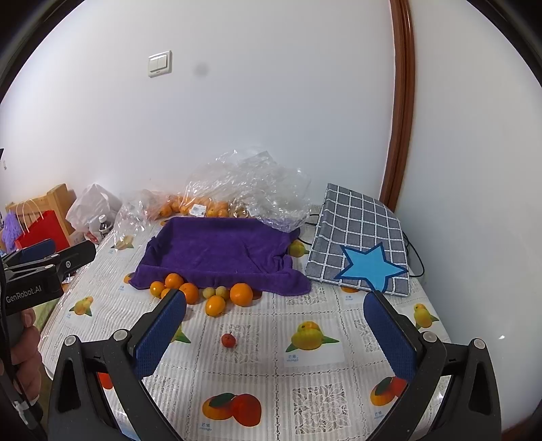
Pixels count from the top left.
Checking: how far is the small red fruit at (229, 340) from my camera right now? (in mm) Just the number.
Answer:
289
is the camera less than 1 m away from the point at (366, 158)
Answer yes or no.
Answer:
Yes
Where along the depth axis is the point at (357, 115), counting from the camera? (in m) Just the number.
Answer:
0.572
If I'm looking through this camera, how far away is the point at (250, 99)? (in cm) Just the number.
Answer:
55.0
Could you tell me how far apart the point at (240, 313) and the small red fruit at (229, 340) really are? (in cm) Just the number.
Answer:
6.9
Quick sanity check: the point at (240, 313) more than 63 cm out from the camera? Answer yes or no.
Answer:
No
